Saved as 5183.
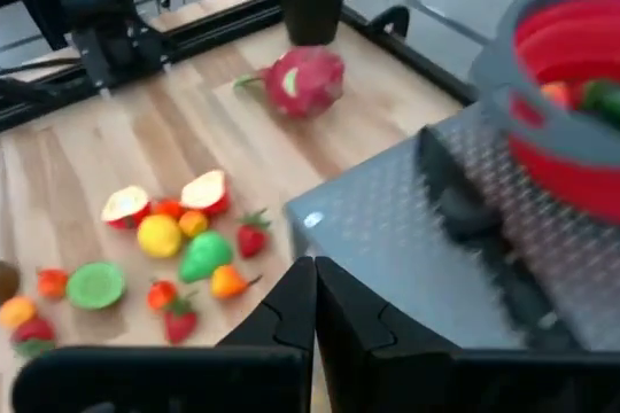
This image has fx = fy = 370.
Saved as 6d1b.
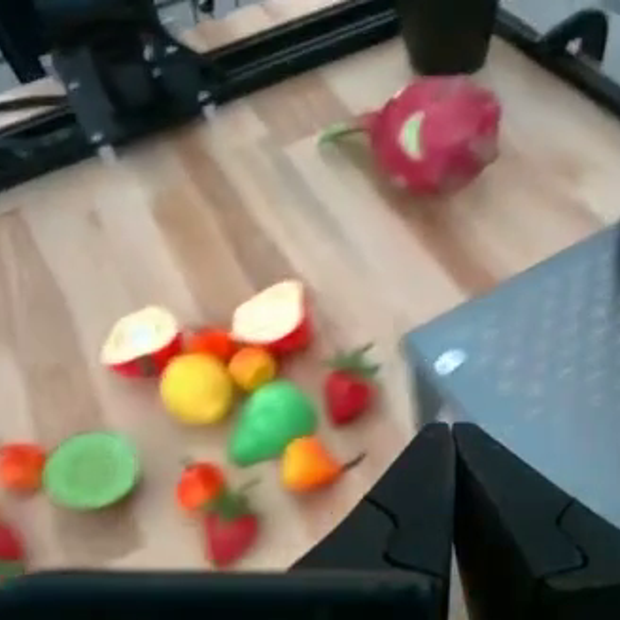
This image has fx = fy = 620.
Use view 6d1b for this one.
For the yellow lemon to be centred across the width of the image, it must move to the right.
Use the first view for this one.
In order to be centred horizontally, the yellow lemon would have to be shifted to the right.
